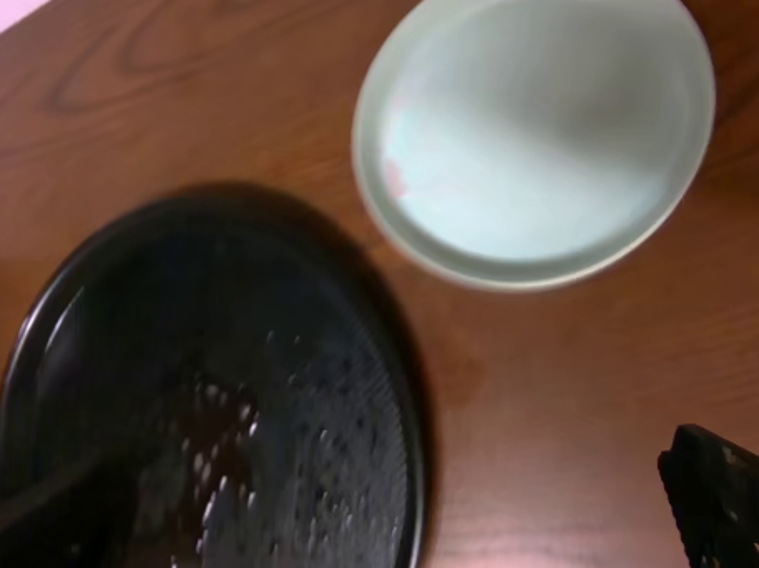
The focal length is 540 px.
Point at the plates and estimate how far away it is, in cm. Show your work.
Location: (540, 120)
Opposite edges: (352, 137), (710, 137)
Span in pixels = 710 - 352 = 358 px
True span: about 18.6 cm
Distance = focal length * true span / span in pixels = 540 * 18.6 / 358 = 28.1 cm
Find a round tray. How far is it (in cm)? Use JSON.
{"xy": [356, 367], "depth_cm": 33.2}
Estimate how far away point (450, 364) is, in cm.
31.3
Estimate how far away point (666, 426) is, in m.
0.267
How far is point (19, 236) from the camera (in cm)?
47.4
